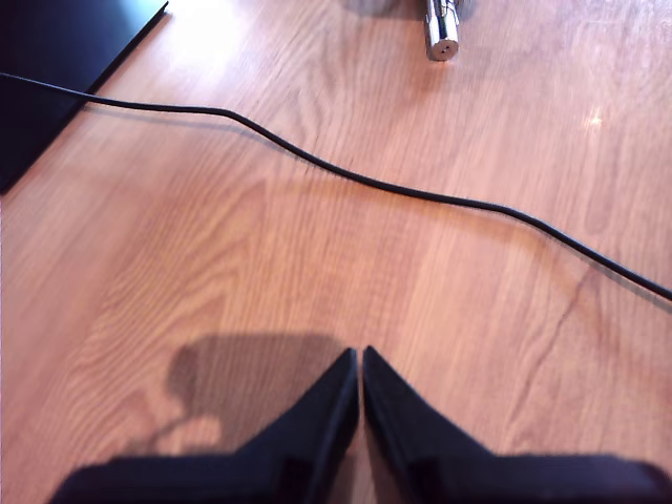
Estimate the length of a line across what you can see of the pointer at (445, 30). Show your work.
Real size ≈ 2.0 cm
Endpoints: (425, 30), (458, 30)
Apparent size = 458 − 425 = 33 px
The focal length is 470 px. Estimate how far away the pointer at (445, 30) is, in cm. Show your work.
Depth = focal length × real size / apparent size = 470 × 2.0 / 33 = 28.5 cm
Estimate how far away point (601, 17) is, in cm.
30.9
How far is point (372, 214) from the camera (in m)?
0.27
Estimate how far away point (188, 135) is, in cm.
30.4
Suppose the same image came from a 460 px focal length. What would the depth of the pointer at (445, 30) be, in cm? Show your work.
Depth = focal length × real size / apparent size = 460 × 2.0 / 33 = 27.9 cm
